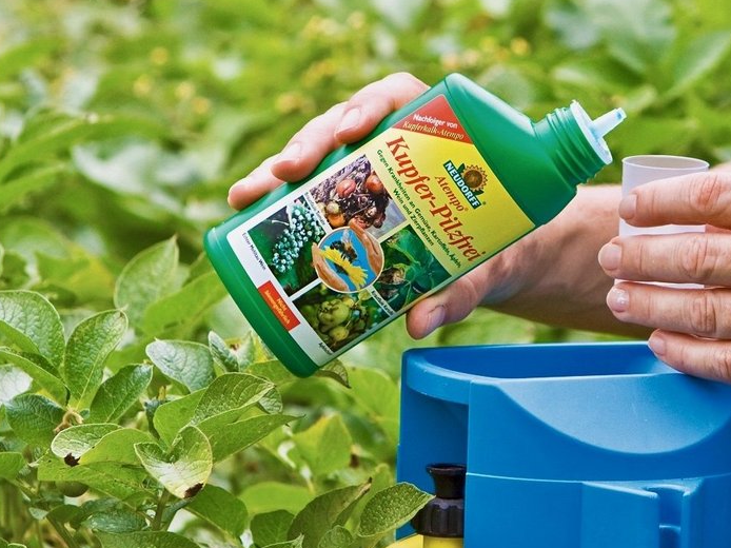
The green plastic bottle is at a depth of 114.0 centimeters.
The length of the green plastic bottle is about 20.8 centimeters.
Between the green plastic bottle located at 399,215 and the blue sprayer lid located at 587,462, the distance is 15.1 centimeters.
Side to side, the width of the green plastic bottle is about 8.1 centimeters.
